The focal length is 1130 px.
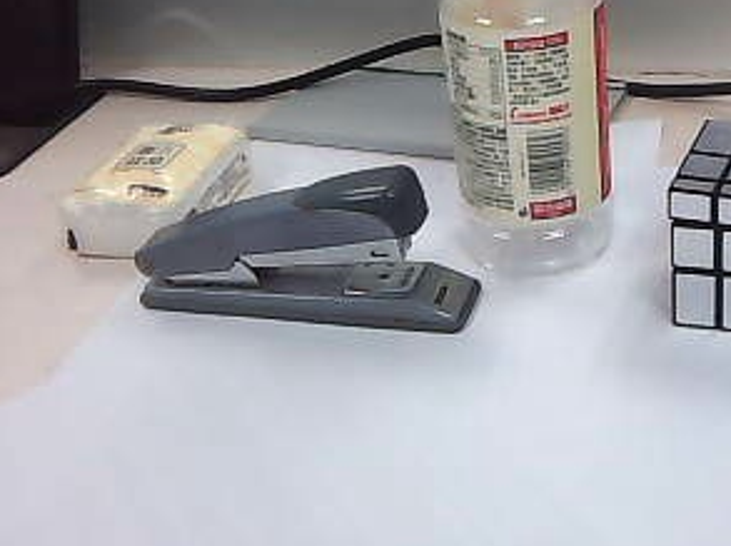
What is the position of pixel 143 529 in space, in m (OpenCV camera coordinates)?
(-0.067, 0.078, 0.369)

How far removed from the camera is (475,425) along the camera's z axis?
1.259 feet

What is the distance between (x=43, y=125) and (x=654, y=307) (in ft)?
1.232

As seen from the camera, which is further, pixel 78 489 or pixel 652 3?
pixel 652 3

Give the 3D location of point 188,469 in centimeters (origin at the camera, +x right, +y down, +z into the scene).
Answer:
(-5.7, 6.4, 38.8)

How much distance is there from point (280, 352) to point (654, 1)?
29.2 centimetres

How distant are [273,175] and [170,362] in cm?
14.7

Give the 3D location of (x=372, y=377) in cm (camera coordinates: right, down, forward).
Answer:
(0.3, 3.8, 41.4)

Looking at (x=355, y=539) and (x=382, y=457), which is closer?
(x=355, y=539)

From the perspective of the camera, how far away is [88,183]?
0.515m

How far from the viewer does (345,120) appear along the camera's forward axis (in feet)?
1.951

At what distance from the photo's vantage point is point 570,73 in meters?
0.409

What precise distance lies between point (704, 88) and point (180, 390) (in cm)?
31.0

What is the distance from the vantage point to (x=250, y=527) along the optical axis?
362 millimetres

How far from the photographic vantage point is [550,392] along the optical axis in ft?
1.284

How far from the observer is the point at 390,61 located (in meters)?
0.645

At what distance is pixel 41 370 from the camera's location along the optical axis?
45.1 centimetres

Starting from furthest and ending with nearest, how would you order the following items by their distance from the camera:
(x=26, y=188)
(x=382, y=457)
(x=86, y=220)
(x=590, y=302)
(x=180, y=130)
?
(x=26, y=188), (x=180, y=130), (x=86, y=220), (x=590, y=302), (x=382, y=457)

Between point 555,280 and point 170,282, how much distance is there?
154mm

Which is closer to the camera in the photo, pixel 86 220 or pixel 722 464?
pixel 722 464

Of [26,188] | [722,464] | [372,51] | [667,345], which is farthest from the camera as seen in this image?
[372,51]

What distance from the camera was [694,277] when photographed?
0.397m

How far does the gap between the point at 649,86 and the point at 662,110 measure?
20mm
